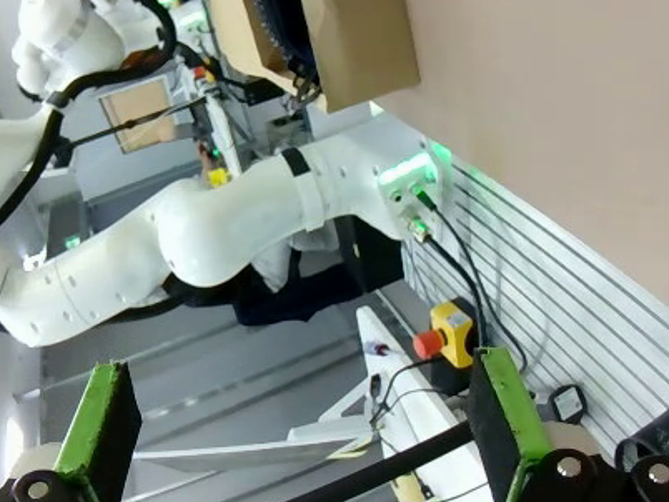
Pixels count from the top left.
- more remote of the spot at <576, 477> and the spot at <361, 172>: The spot at <361, 172>.
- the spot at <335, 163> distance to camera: 80 centimeters.
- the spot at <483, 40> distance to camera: 38 centimeters.
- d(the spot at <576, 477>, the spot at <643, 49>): 23 centimeters.
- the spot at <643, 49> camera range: 25 centimeters.
